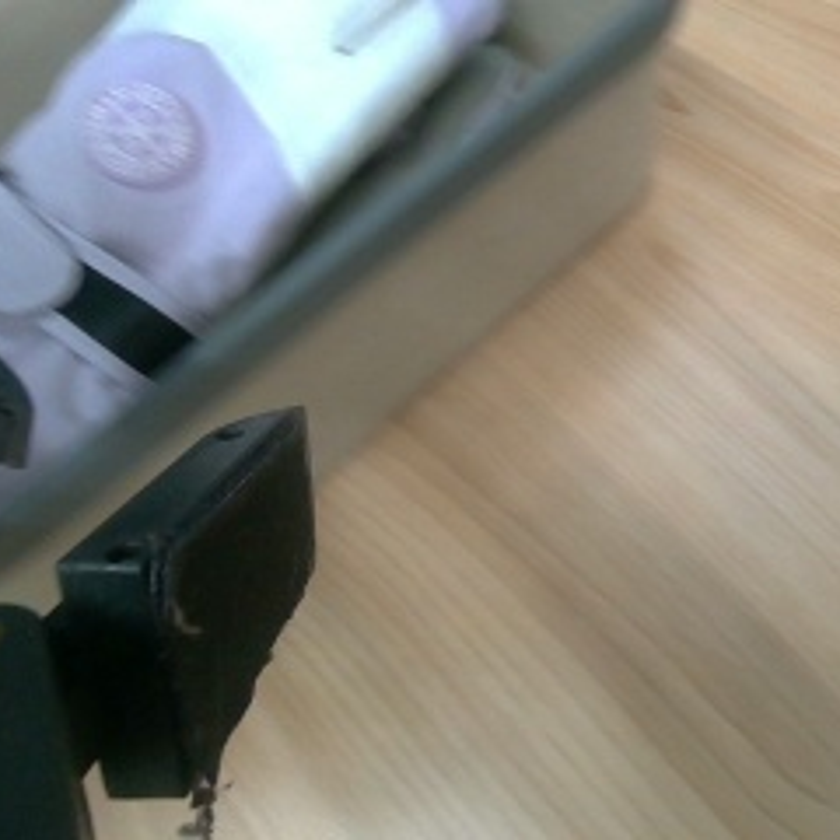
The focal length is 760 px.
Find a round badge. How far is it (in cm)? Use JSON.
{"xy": [141, 131], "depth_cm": 21.2}
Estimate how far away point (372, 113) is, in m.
0.220
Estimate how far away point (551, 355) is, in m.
0.252
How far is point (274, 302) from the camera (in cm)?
16.7
